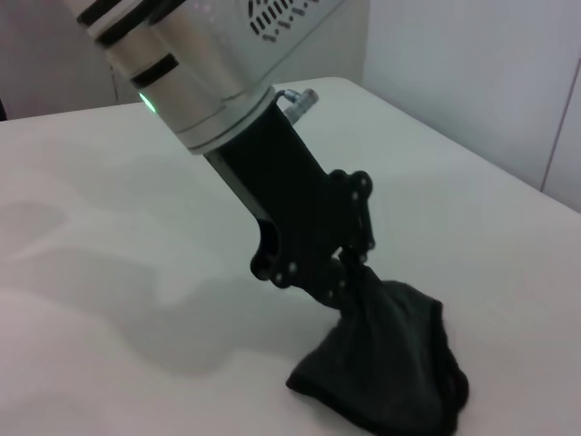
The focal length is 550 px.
### Looking at this photo, what's the depth of the surface at (161, 312)? Round it.
41 centimetres

### From the camera's point of view, is the surface at (132, 144) or the surface at (129, 262) farther away?
the surface at (132, 144)

### the surface at (304, 261) further from lens than the surface at (87, 317)
Answer yes or no.
no

### Guess how far the surface at (494, 224) is from the lens. Round it.
53 centimetres

### Please determine how far apart the surface at (161, 312) and the surface at (129, 262) are. Round it.
7 centimetres

### Q: distance between the surface at (87, 317) and the surface at (42, 254)? Round it.
10 centimetres

### How far does the surface at (42, 254) lie from the point of view of this shot? Round it.
47 centimetres

